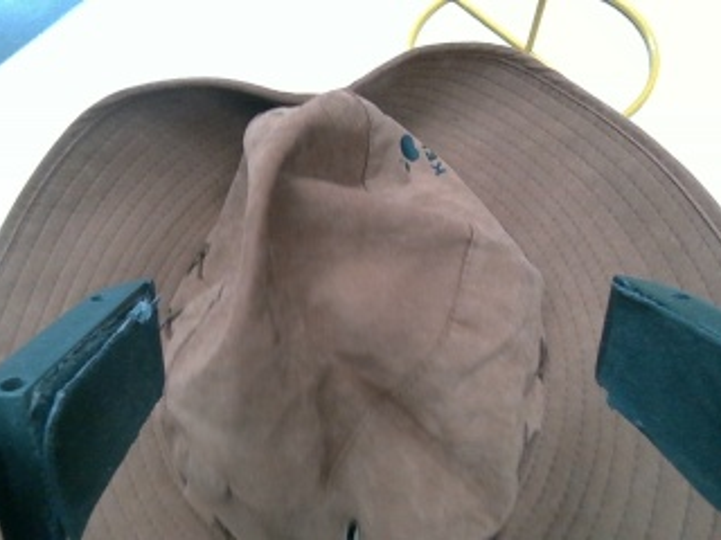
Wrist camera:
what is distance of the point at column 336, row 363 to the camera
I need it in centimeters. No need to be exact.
I'd say 17 centimeters.
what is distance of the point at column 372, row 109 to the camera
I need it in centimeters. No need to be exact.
I'd say 20 centimeters.
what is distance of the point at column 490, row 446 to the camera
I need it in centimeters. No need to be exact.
I'd say 17 centimeters.
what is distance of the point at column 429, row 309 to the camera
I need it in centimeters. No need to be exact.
I'd say 17 centimeters.
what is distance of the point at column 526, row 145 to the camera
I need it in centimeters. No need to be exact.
I'd say 26 centimeters.
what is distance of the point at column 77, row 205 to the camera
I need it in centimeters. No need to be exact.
I'd say 25 centimeters.
